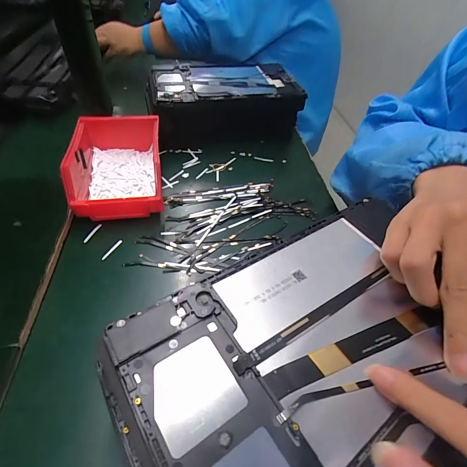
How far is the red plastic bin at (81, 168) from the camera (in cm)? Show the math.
Opposite edges: (110, 116), (110, 220)
Real size ≈ 13.7 cm
Size in pixels = 220 - 116 = 104 px
Focal length ≈ 290 px
Depth = focal length * real size / size in pixels = 290 * 13.7 / 104 = 38.2 cm
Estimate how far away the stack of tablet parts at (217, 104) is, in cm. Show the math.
Opposite edges: (147, 107), (307, 95)
Real size ≈ 28.4 cm
Size in pixels = sqrt((307 - 147)^2 + (107 - 95)^2) = 160 px
Depth = focal length * real size / size in pixels = 290 * 28.4 / 160 = 51.5 cm
